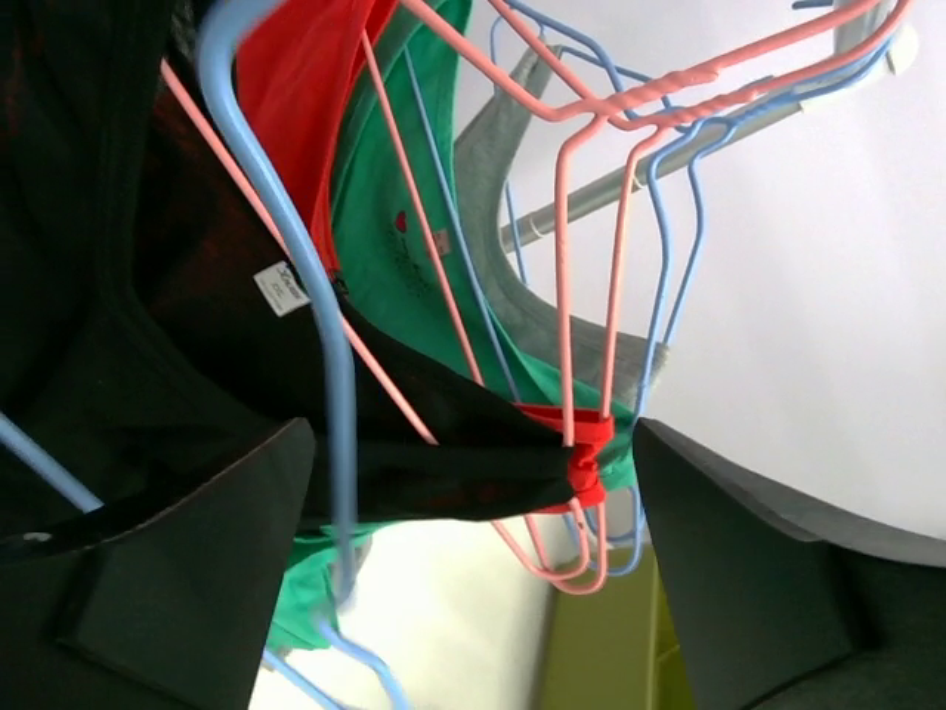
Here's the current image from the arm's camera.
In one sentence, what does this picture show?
Black, red, green and grey garments hang on pink and blue hangers from a metal rail, with two dark gripper fingers reaching in from the edge of the view.
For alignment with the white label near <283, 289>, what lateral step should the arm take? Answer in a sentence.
The left-right offset of the white label near <283, 289> with respect to the end effector is 81 millimetres to the left.
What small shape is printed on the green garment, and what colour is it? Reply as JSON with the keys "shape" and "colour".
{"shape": "heart", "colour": "red"}
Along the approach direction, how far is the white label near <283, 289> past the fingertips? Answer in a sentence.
Depth-wise, along the approach, the white label near <283, 289> lies in front of the fingers by 100 millimetres.
